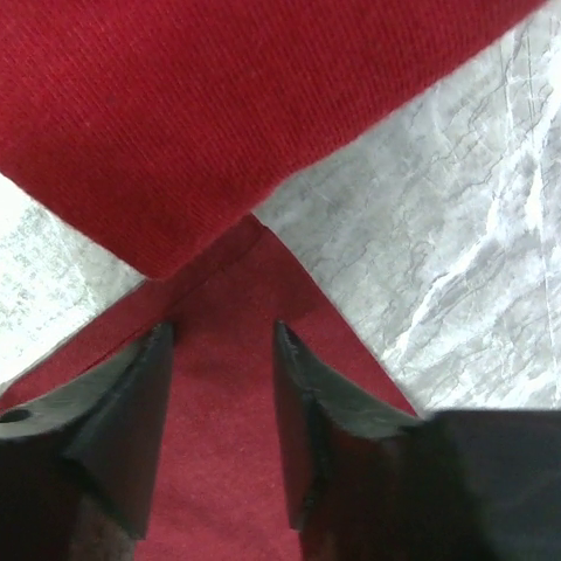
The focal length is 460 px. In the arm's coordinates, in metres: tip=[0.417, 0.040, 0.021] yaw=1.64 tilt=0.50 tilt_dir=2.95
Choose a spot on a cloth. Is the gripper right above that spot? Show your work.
Cloth: at (219, 508)
Spot straight below the gripper: (218, 322)
Offset right in the image ≈ -0.001 m
Offset up in the image ≈ -0.090 m
Image right, in the arm's axes = (cos(yaw), sin(yaw)) = (cos(1.64), sin(1.64)) = (-0.069, 0.998)
Image up, in the arm's axes = (-sin(yaw), cos(yaw)) = (-0.998, -0.069)
Move = offset right * image right + offset up * image up = -0.001 * (-0.069, 0.998) + (-0.090) * (-0.998, -0.069) = (0.090, 0.005) m
Target = tip + move = (0.417, 0.040) + (0.090, 0.005) = (0.507, 0.045) m
Distance to move = sqrt(0.090^2 + 0.005^2) = 0.090 m
Lined up (within 0.02 m)? 0.090 >= 0.02, so no
